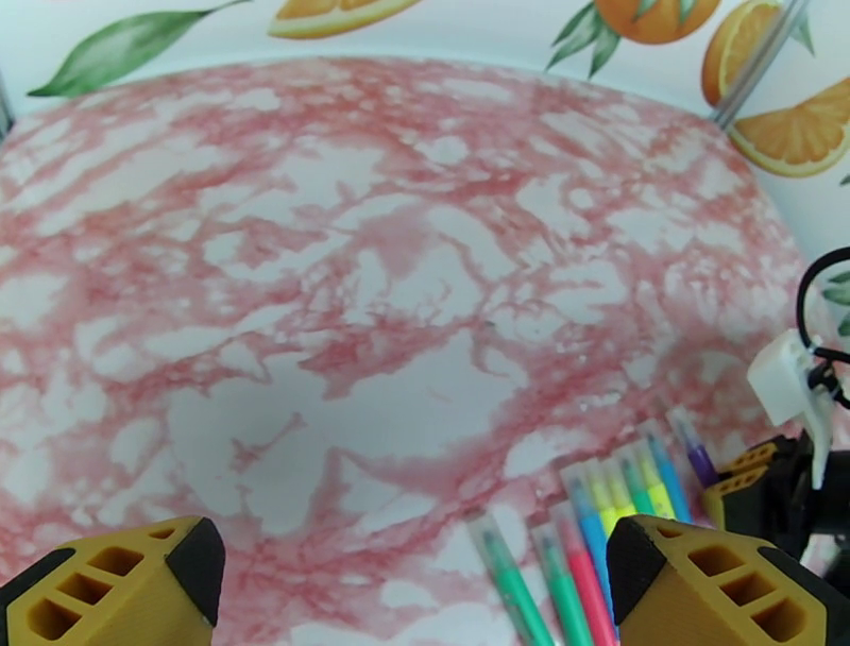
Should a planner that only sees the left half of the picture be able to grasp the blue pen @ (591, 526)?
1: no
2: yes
1
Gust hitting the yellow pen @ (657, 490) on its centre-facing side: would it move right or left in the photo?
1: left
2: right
2
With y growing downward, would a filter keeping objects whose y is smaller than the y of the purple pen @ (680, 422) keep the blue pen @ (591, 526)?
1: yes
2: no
2
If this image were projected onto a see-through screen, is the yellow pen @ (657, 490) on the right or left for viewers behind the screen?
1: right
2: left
2
